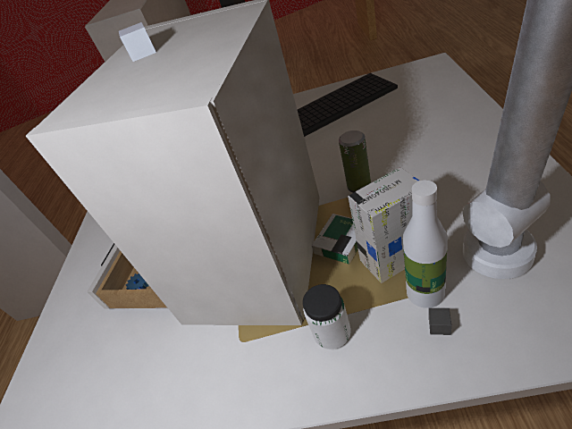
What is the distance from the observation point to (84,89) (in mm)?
510

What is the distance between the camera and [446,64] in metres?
1.162

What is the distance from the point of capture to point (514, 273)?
0.615 meters

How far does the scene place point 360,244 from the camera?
2.218ft

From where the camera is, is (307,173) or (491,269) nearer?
(491,269)

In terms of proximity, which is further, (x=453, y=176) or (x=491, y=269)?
(x=453, y=176)

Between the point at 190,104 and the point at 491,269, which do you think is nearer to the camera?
the point at 190,104

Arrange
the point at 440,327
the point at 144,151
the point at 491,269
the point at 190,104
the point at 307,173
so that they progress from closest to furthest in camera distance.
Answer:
1. the point at 190,104
2. the point at 144,151
3. the point at 440,327
4. the point at 491,269
5. the point at 307,173

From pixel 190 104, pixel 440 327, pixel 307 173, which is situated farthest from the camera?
pixel 307 173

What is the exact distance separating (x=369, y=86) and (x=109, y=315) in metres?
0.914

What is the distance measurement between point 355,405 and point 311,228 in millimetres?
334

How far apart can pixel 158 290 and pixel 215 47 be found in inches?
15.37

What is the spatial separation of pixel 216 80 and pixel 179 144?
3.13 inches

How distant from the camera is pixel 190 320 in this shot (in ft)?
2.313

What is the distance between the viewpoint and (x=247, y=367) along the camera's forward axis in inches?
24.82

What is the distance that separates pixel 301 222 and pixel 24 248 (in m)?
1.235

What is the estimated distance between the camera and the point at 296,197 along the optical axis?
67.6cm

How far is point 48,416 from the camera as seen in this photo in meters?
0.657

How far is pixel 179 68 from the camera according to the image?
47.8cm

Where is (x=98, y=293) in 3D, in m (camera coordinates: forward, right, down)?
(0.739, -0.355, 0.150)

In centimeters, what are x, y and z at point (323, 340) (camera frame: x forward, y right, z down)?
(59.3, 5.8, 19.1)

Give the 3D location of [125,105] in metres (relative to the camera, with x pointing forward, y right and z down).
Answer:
(0.436, -0.179, -0.122)

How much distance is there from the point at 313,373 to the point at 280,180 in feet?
0.978
